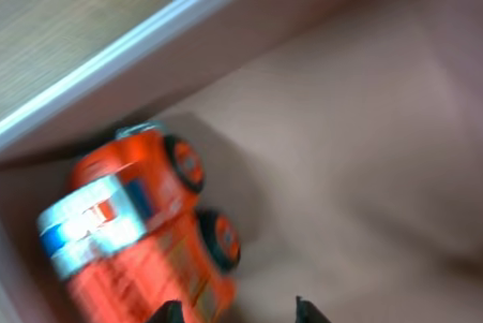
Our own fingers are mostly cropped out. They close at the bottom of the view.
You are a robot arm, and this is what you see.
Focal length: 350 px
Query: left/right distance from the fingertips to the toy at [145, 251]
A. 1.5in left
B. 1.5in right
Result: A
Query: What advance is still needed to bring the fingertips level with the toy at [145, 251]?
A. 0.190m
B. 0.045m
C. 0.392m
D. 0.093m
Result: B
